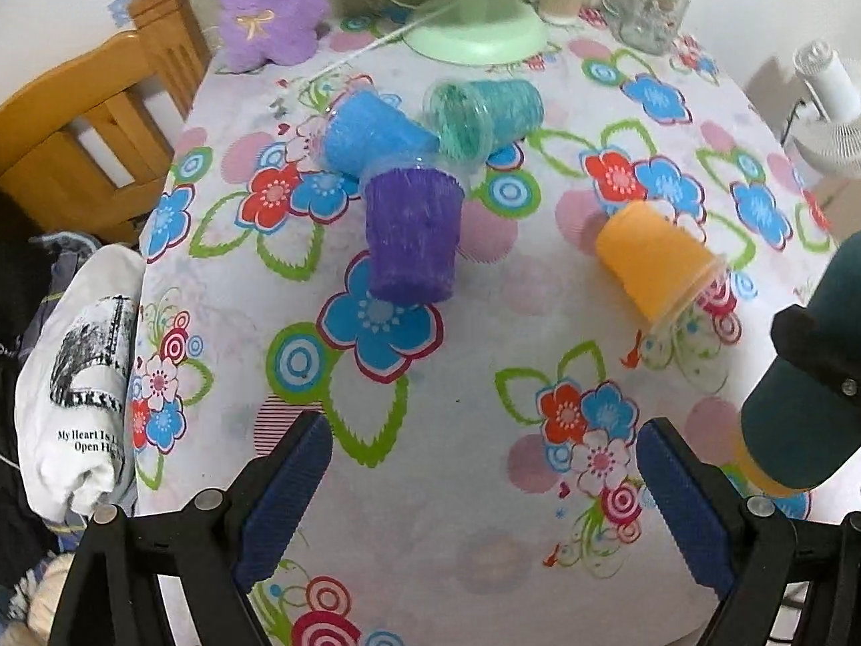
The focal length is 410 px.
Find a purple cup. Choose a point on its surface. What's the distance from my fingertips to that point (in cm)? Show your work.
Where the fingertips would meet: pixel (480, 409), depth ≈ 13.1 cm
Purple cup: pixel (414, 236), depth ≈ 23.5 cm
Ahead = object depth - fingertip depth = 23.5 - 13.1 = 10.4 cm
Right of the fingertips ≈ -3.9 cm
Down from the fingertips ≈ -7.3 cm
Straight-line distance = sqrt(ahead^2 + right^2 + down^2) = sqrt(10.4^2 + (-3.9)^2 + (-7.3)^2) = 13.3 cm
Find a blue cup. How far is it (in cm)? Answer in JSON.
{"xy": [374, 133], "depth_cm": 26.9}
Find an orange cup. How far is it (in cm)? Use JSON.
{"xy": [657, 256], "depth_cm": 24.1}
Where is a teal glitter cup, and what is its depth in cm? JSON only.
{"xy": [488, 113], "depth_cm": 27.4}
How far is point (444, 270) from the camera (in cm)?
24.5
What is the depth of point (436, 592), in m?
0.21
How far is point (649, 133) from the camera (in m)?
0.37
